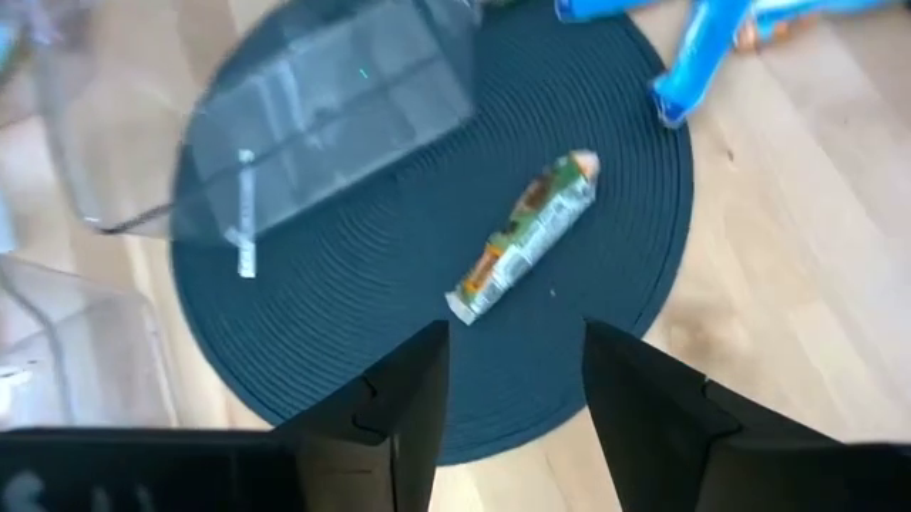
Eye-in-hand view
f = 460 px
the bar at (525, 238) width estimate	0.030 m
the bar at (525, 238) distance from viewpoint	0.277 m
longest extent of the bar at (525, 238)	0.130 m
